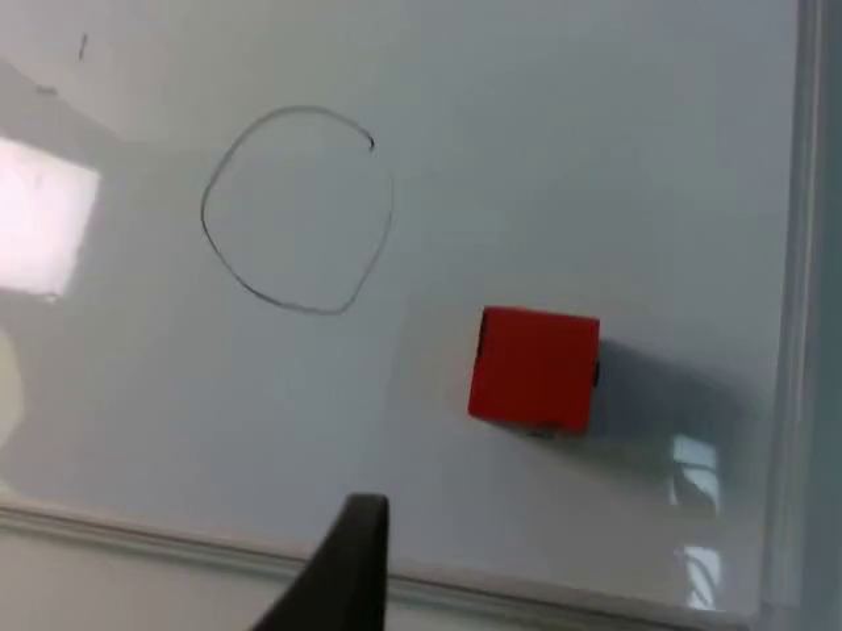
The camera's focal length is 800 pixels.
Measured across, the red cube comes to 4.8cm.
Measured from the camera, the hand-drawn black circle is 43.1cm away.
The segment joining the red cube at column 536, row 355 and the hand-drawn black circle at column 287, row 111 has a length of 20.6cm.
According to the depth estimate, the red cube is 32.1cm from the camera.
